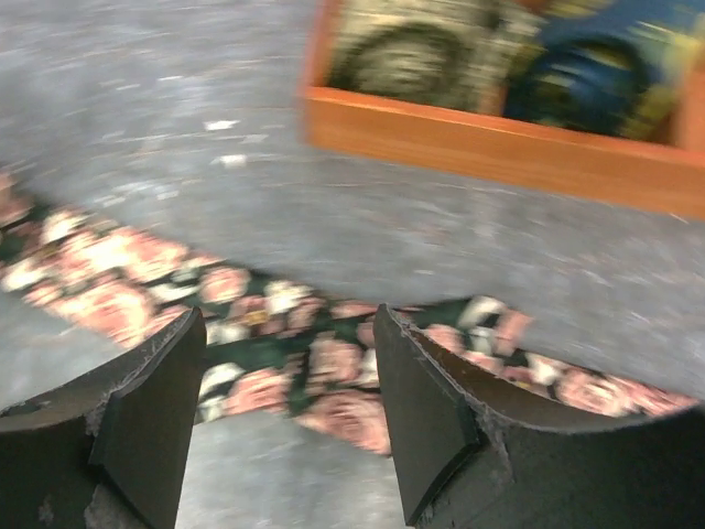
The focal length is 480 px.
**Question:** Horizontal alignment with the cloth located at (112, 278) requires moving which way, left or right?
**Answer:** Looks like left.

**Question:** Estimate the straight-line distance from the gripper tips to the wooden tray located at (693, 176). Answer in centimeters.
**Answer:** About 20.1 centimeters from the wooden tray.

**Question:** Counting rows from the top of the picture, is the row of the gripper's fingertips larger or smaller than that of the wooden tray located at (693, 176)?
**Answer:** The row number is larger for the gripper's fingertips.

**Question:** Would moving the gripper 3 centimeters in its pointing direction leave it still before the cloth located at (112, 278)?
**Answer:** Yes

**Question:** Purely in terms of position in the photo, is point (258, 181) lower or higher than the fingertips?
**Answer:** Point (258, 181) is higher in the photo.

